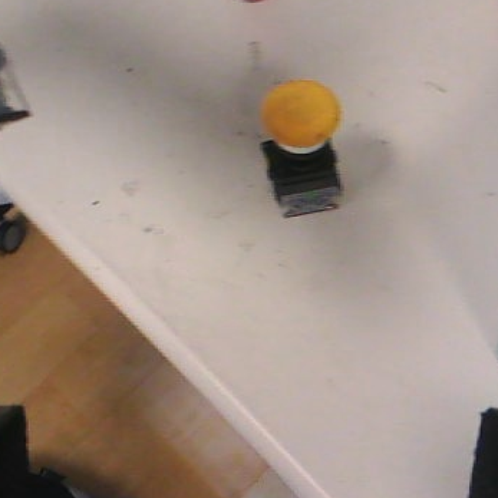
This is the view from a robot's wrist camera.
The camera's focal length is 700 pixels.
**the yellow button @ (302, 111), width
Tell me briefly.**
The estimated width of the yellow button @ (302, 111) is 3.7 centimetres.

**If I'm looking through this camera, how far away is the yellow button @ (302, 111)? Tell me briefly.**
Looking through the camera, the yellow button @ (302, 111) is about 33.6 centimetres away.

